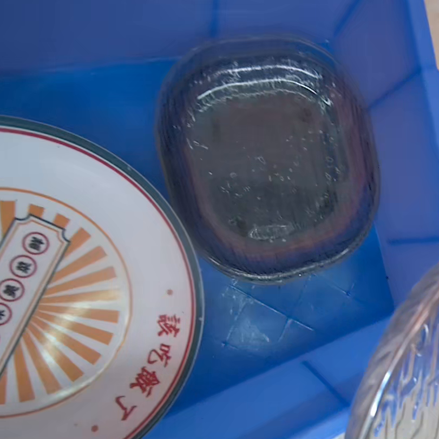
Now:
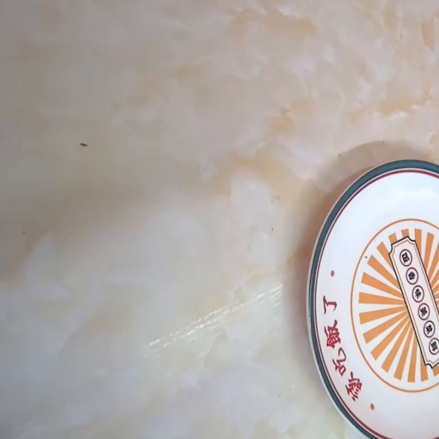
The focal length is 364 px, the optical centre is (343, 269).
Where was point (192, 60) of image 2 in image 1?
out of view
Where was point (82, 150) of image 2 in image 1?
out of view
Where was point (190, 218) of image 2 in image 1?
out of view
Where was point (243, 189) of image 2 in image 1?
out of view
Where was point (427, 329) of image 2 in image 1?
out of view
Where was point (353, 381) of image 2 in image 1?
out of view
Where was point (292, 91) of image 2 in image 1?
out of view
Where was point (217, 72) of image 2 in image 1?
out of view
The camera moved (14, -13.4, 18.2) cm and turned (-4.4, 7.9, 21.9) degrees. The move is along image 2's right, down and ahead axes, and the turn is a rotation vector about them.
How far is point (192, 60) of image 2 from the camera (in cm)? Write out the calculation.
Match in image 1: out of view, so can't triangulate
Estimated depth: about 19.5 cm
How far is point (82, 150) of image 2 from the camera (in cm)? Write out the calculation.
Match in image 1: out of view, so can't triangulate
Estimated depth: about 16.7 cm
